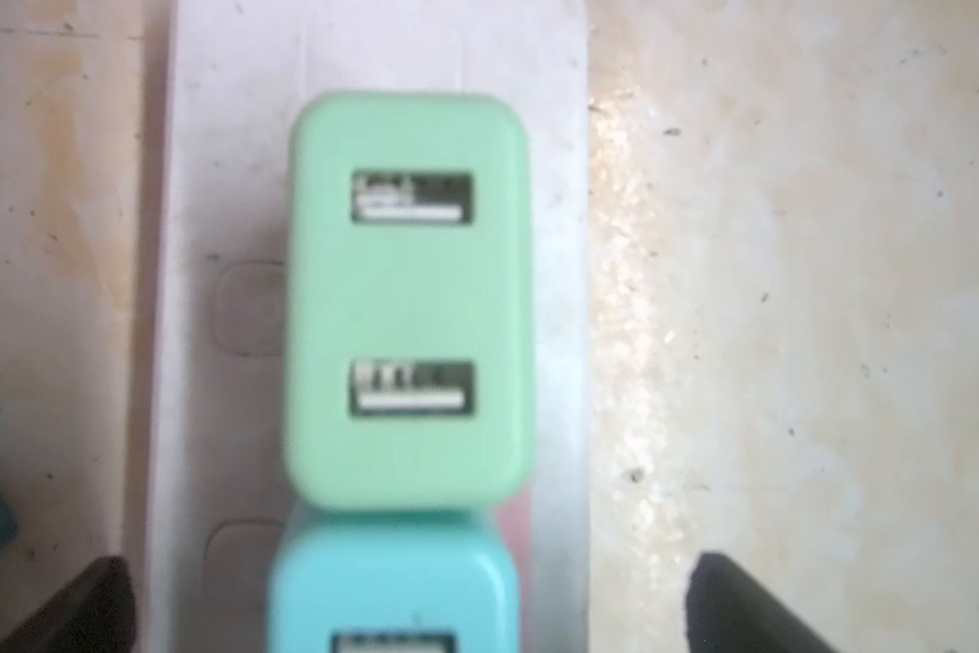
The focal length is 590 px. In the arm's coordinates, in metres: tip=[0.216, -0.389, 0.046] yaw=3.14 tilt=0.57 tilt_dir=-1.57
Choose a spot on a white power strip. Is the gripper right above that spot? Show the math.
White power strip: pixel (239, 101)
Spot straight below the gripper: (406, 595)
Error right in the picture ≈ -0.030 m
Error up in the picture ≈ 0.079 m
Picture right, in the arm's axes = (cos(yaw), sin(yaw)) = (cos(3.14), sin(3.14)) = (-1.000, 0.002)
Picture up, in the arm's axes = (-sin(yaw), cos(yaw)) = (-0.002, -1.000)
Move = error right × picture right + error up × picture up = -0.030 × (-1.000, 0.002) + 0.079 × (-0.002, -1.000) = (0.030, -0.079) m
New position = tip + move = (0.216, -0.389) + (0.030, -0.079) = (0.246, -0.468) m
Distance to move = √(0.030² + (-0.079)²) = 0.085 m
Lined up (within 0.02 m)? 0.085 ≥ 0.02, so no
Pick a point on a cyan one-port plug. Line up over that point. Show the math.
Cyan one-port plug: pixel (390, 652)
Spot straight below the gripper: (406, 595)
Error right in the picture ≈ -0.002 m
Error up in the picture ≈ 0.010 m, after correcting for the viewing angle (in raw pixels, the point is below the landing spot)
Picture right, in the arm's axes = (cos(yaw), sin(yaw)) = (cos(3.14), sin(3.14)) = (-1.000, 0.002)
Picture up, in the arm's axes = (-sin(yaw), cos(yaw)) = (-0.002, -1.000)
Move = error right × picture right + error up × picture up = -0.002 × (-1.000, 0.002) + 0.010 × (-0.002, -1.000) = (0.002, -0.010) m
New position = tip + move = (0.216, -0.389) + (0.002, -0.010) = (0.218, -0.399) m
Distance to move = √(0.002² + (-0.010)²) = 0.010 m
Lined up already (within 0.02 m)? 0.010 < 0.02, so yes
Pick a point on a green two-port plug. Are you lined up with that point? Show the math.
Green two-port plug: pixel (408, 299)
Spot straight below the gripper: (406, 595)
Error right in the picture ≈ 0.000 m
Error up in the picture ≈ 0.043 m
Picture right, in the arm's axes = (cos(yaw), sin(yaw)) = (cos(3.14), sin(3.14)) = (-1.000, 0.002)
Picture up, in the arm's axes = (-sin(yaw), cos(yaw)) = (-0.002, -1.000)
Move = error right × picture right + error up × picture up = 0.000 × (-1.000, 0.002) + 0.043 × (-0.002, -1.000) = (0.000, -0.043) m
New position = tip + move = (0.216, -0.389) + (0.000, -0.043) = (0.216, -0.432) m
Distance to move = √(0.000² + (-0.043)²) = 0.043 m
Lined up (within 0.02 m)? 0.043 ≥ 0.02, so no
